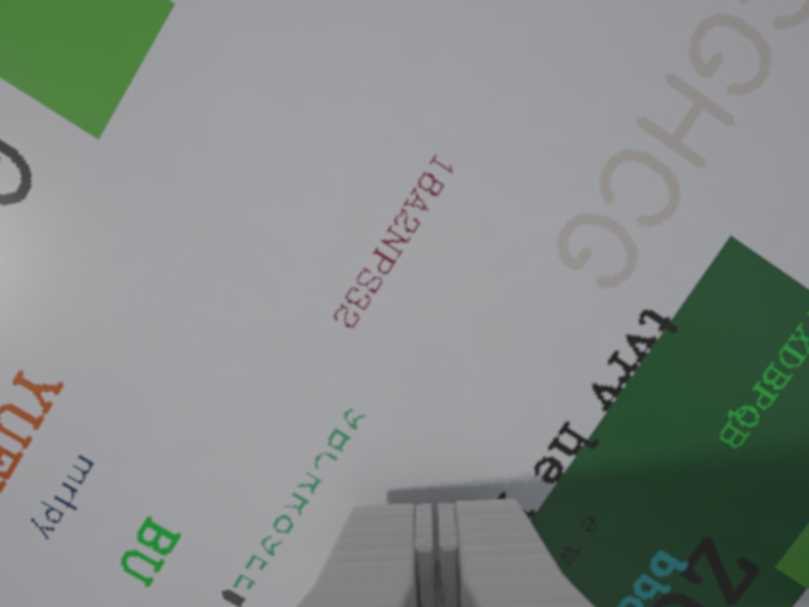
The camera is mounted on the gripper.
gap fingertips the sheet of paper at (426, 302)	4 centimetres
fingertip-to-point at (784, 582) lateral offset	right by 6 centimetres
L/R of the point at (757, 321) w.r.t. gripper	right
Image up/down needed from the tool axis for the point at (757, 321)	up
